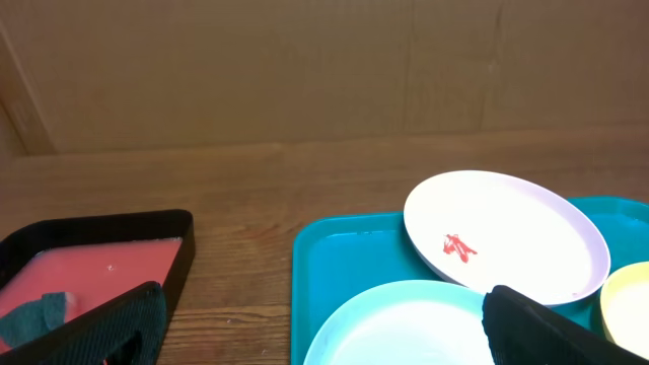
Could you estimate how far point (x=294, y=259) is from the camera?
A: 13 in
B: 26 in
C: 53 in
A
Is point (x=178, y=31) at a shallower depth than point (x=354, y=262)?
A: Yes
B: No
B
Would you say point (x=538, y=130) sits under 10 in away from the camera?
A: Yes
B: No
B
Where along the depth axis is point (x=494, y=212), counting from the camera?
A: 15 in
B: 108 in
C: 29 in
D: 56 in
A
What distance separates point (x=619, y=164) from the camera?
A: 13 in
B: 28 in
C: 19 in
C
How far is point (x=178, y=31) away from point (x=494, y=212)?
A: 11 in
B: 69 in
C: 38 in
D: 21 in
D
